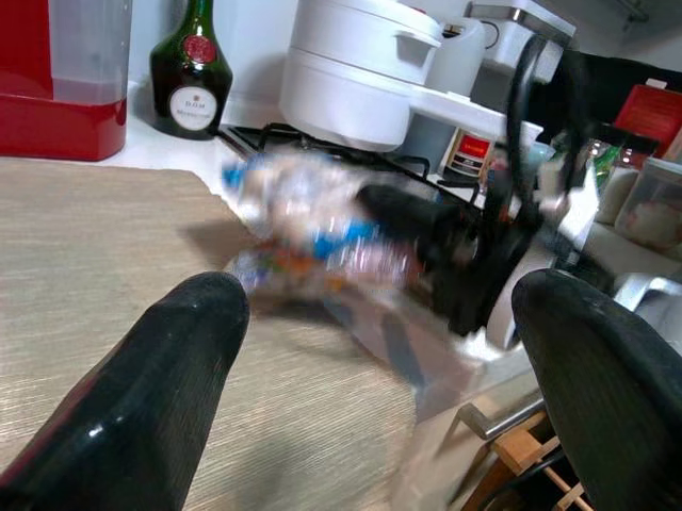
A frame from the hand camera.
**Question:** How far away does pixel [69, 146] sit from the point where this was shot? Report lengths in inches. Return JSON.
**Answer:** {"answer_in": 15.3}

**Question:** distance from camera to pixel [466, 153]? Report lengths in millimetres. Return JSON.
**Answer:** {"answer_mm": 746}

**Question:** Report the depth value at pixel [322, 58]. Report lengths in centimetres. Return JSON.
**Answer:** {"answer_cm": 51.3}

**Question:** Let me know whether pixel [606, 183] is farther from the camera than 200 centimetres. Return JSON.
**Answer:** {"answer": false}

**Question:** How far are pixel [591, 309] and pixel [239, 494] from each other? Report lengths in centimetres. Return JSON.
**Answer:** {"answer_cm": 15.4}

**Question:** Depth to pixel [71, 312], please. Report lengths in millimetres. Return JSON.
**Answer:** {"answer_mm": 219}

